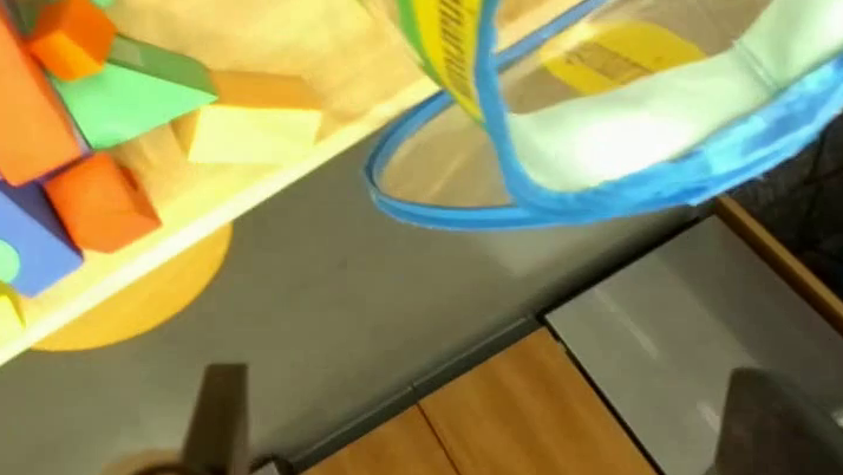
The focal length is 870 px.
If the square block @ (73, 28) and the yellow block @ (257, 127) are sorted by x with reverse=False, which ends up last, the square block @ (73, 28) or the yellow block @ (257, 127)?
the yellow block
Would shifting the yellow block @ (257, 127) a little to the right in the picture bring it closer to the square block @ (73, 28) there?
no
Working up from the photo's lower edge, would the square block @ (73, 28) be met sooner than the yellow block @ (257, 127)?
no
